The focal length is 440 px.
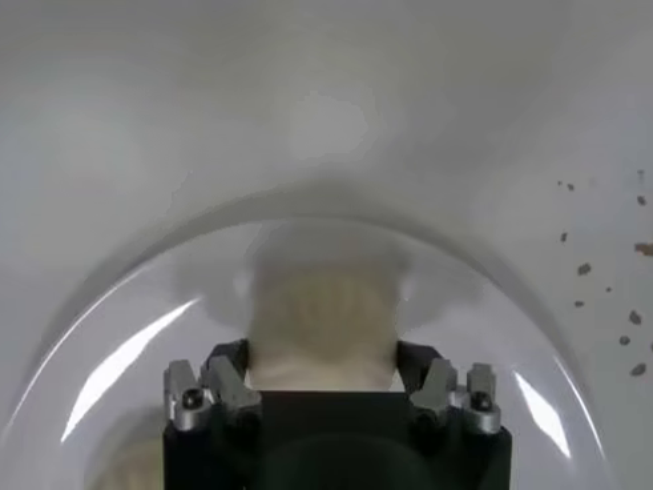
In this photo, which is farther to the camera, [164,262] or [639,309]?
[639,309]

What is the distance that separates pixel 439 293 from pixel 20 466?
0.238 metres

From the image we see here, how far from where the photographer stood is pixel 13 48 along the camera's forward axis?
0.839ft

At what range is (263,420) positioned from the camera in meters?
0.149

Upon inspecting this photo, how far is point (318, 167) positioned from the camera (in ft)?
0.855

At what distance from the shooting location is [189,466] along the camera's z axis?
12.8cm

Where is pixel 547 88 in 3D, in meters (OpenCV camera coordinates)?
(0.137, -0.097, 0.278)

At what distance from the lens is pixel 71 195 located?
0.812 ft

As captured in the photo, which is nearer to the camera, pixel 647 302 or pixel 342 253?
pixel 342 253

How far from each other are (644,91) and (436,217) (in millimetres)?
156

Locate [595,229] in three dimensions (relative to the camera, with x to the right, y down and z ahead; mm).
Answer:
(161, -9, 269)

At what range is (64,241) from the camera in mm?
244

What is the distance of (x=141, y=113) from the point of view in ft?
0.842

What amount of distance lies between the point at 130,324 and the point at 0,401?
91 mm

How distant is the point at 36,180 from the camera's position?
9.73 inches

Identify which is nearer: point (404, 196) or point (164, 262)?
point (164, 262)

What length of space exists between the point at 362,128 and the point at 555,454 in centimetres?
21.6

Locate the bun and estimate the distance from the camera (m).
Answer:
(323,320), 0.236 m
